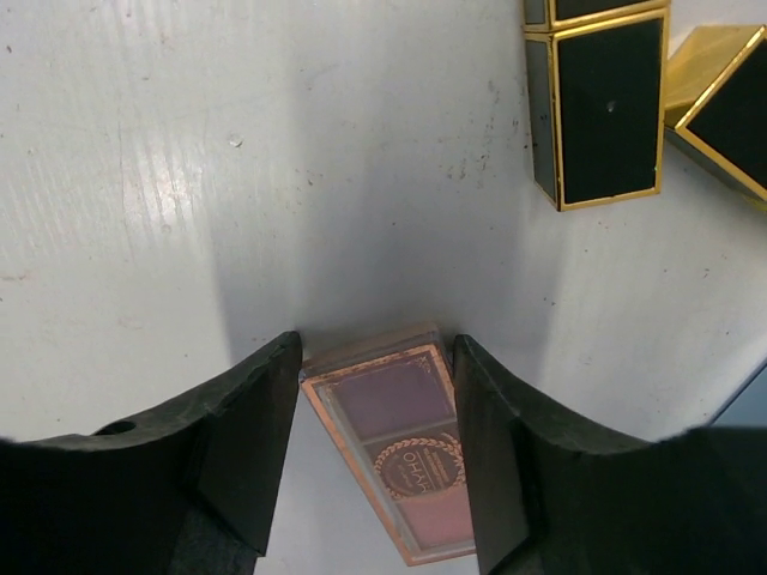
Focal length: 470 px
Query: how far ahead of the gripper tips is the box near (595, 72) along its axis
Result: 0.4 inches
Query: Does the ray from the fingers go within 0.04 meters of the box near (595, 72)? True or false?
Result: false
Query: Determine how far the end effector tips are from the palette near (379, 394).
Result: 0.7 inches
